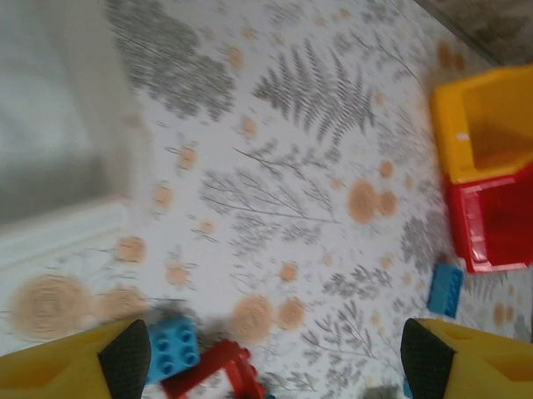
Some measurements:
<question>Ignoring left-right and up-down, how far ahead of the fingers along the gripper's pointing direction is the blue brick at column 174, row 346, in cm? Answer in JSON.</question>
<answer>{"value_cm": 9.8}</answer>
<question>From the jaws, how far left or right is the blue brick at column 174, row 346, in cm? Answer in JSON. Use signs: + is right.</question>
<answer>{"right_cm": -6.7}</answer>
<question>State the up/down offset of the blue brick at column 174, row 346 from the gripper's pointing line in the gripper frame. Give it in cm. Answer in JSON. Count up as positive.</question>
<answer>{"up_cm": -11.2}</answer>
